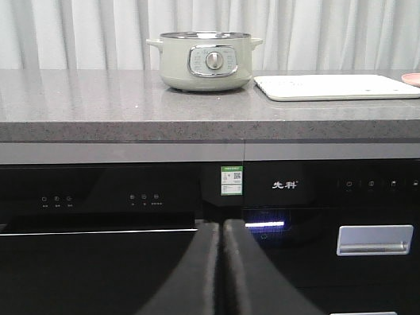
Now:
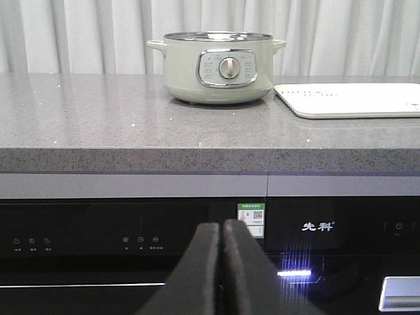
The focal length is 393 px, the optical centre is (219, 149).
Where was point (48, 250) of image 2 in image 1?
[70, 206]
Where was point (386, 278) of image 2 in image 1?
[341, 227]
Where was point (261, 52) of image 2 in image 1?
[241, 48]
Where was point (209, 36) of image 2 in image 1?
[198, 35]
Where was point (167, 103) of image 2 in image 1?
[163, 91]
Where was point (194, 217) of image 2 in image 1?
[188, 177]
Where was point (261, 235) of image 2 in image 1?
[240, 193]
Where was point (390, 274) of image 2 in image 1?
[344, 223]
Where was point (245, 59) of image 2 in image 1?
[227, 53]
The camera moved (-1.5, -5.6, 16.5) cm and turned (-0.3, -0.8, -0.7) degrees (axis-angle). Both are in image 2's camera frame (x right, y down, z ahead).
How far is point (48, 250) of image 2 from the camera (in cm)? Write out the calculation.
In image 1: (70, 206)
Lens distortion: small
Without the rotation = (70, 206) rotated by (0.3, 0.8, 0.7) degrees = (76, 202)
Disparity in y = 202 - 250 = -48 px
Pixels from centre = 202 - 149 = 53 px
Depth = (focal length * move down - pixels from centre * move ahead) / disparity = (393 * (-5.6) - 53 * 16.5) / (-48) = (-2200.8 - 874.5) / (-48) = -3075.3 / (-48) = 64.1 cm
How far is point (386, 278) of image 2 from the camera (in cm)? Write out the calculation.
In image 1: (341, 227)
Lens distortion: small
Without the rotation = (341, 227) rotated by (0.3, 0.8, 0.7) degrees = (346, 227)
Disparity in y = 227 - 278 = -51 px
Pixels from centre = 227 - 149 = 78 px
Depth = (focal length * move down - pixels from centre * move ahead) / disparity = (393 * (-5.6) - 78 * 16.5) / (-51) = (-2200.8 - 1287) / (-51) = -3487.8 / (-51) = 68.4 cm
